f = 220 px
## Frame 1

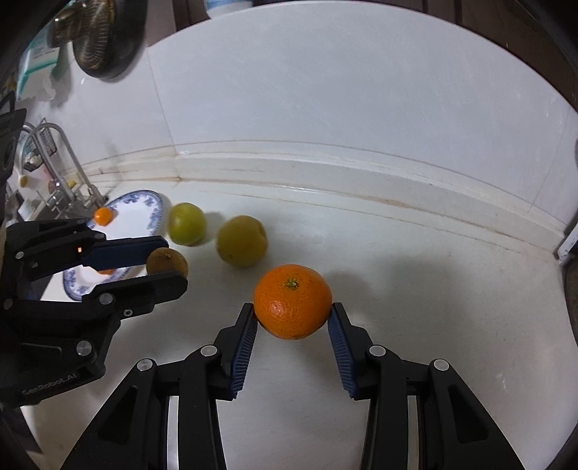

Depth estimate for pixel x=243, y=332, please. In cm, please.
9.3

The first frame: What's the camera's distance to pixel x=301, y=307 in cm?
10.0

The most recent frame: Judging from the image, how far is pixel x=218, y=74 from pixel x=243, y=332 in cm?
28.0

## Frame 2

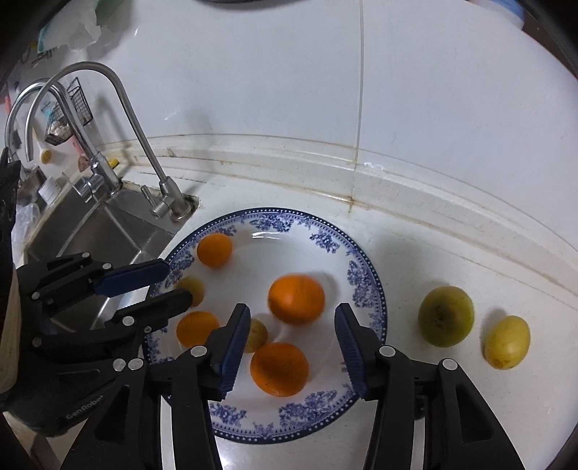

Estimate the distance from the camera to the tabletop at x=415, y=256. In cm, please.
19.9

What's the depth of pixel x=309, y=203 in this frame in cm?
25.3

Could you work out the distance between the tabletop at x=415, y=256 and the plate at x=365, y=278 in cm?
6.9

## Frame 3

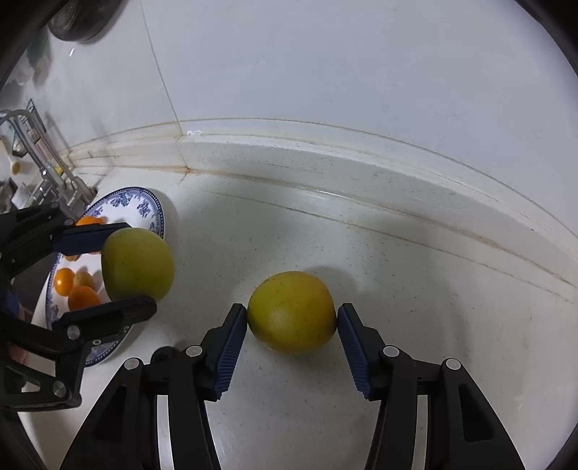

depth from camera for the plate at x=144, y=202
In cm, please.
20.2

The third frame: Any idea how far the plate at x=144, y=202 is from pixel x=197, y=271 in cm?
11.6

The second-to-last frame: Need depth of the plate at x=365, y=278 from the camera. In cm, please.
17.8

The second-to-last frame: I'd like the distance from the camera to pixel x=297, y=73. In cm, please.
16.3

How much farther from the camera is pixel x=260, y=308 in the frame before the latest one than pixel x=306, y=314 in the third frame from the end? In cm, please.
7.9

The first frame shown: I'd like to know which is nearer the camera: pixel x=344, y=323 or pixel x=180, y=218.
pixel x=344, y=323

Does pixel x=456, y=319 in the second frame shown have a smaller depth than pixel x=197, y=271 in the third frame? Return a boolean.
True

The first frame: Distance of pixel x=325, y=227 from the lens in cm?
24.7

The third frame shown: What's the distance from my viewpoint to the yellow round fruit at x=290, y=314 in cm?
10.2

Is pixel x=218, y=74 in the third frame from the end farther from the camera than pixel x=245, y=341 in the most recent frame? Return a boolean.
True

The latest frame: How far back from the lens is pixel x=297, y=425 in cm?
10.7

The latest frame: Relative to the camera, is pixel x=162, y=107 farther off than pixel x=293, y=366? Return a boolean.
True

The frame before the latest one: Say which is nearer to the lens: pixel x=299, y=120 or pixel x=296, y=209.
pixel x=299, y=120

